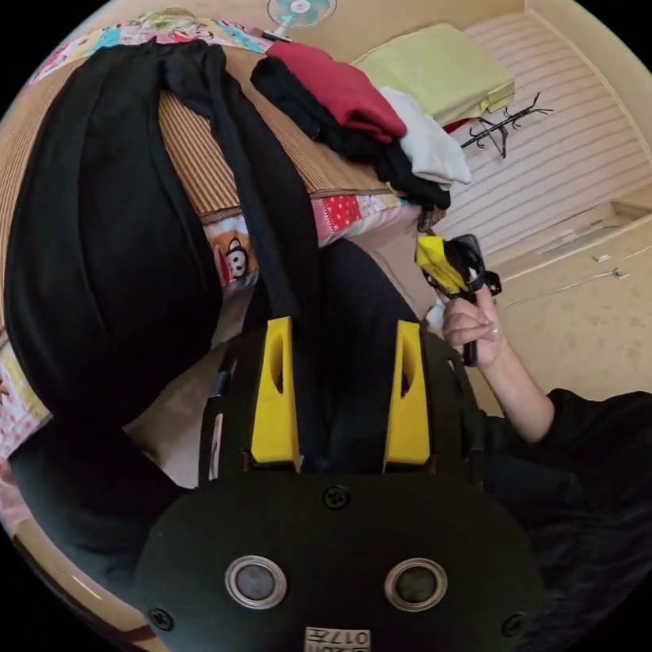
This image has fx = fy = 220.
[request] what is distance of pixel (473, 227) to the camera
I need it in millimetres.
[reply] 1711 mm or so.
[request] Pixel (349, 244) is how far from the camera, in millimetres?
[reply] It's 375 mm away.
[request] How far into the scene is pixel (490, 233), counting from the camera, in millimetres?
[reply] I'd say 1620 mm.
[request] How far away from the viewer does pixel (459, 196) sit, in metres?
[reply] Roughly 1.633 m from the viewpoint.
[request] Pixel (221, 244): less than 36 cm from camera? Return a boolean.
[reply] True
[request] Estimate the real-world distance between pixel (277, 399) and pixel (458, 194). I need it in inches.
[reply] Looks like 92.4 in.
